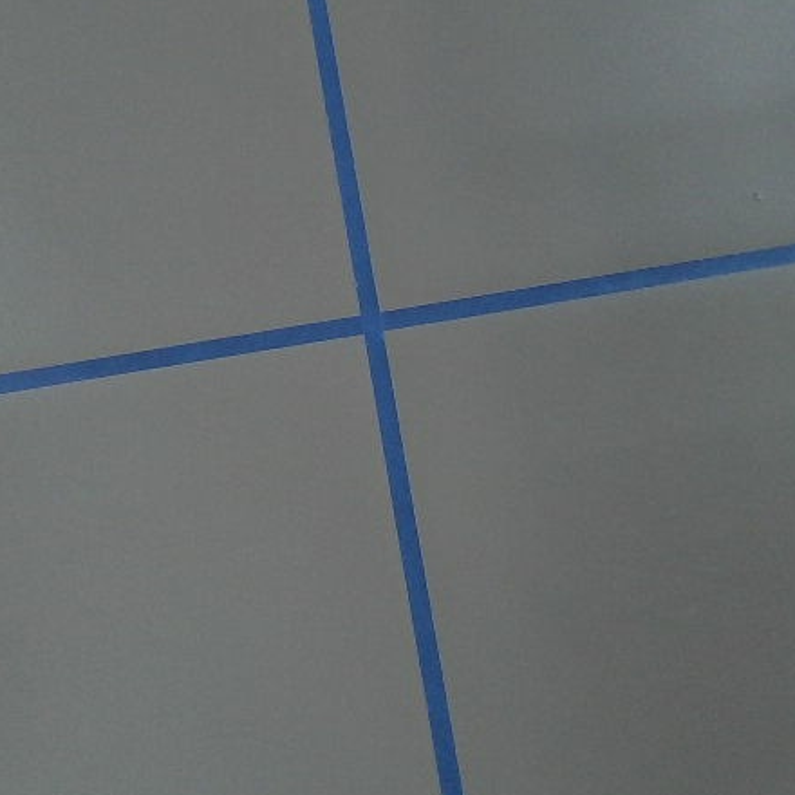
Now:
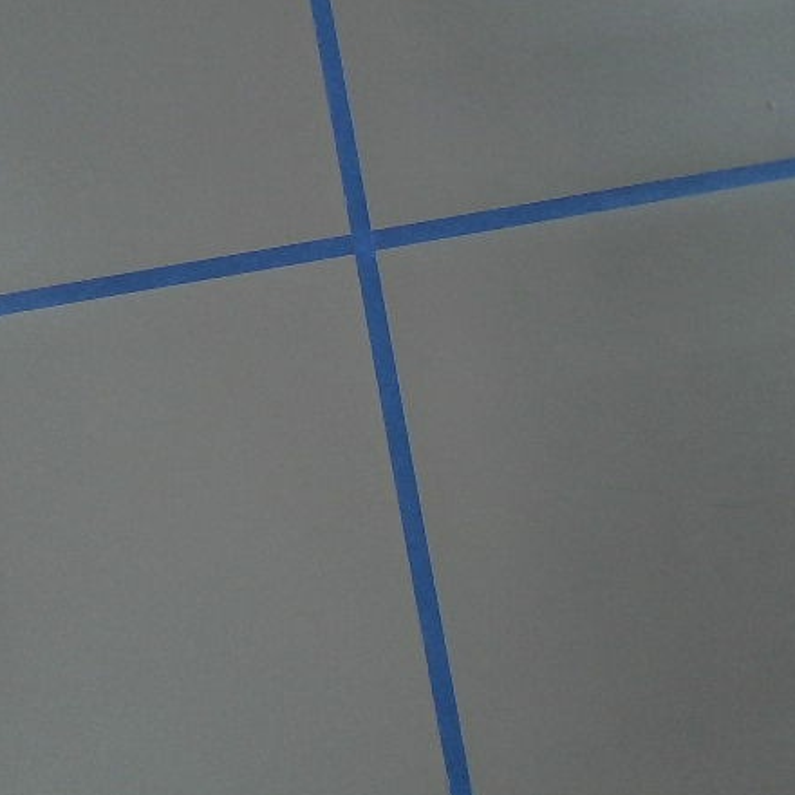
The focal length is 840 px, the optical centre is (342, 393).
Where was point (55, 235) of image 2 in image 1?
[83, 314]
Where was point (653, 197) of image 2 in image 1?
[646, 283]
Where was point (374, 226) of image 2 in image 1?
[383, 308]
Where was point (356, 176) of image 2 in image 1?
[366, 261]
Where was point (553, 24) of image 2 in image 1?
[552, 120]
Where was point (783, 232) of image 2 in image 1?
[770, 316]
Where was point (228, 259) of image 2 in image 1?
[245, 338]
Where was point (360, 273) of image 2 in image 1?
[368, 352]
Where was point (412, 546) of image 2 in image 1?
[417, 614]
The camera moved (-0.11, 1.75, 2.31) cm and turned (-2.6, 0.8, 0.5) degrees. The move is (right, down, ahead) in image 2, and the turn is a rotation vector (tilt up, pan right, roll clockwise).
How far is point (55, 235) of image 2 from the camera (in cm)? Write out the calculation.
Same point in image 1: (83, 314)
Lens distortion: small
Corrected for the turn = (83, 314) rotated by (2.6, -0.8, -0.5) degrees = (68, 277)
Disparity in y = 277 - 235 = 42 px
Pixels from centre = 277 - 393 = -116 px
Depth = (focal length * move down - pixels from centre * move ahead) / disparity = (840 * 1.75 - (-116) * 2.31) / 42 = (1470 - (-267.96)) / 42 = 1737.96 / 42 = 41.4 cm
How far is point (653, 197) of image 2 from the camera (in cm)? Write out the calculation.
Same point in image 1: (646, 283)
Lens distortion: small
Corrected for the turn = (646, 283) rotated by (2.6, -0.8, -0.5) degrees = (634, 242)
Disparity in y = 242 - 197 = 45 px
Pixels from centre = 242 - 393 = -151 px
Depth = (focal length * move down - pixels from centre * move ahead) / disparity = (840 * 1.75 - (-151) * 2.31) / 45 = (1470 - (-348.81)) / 45 = 1818.81 / 45 = 40.4 cm
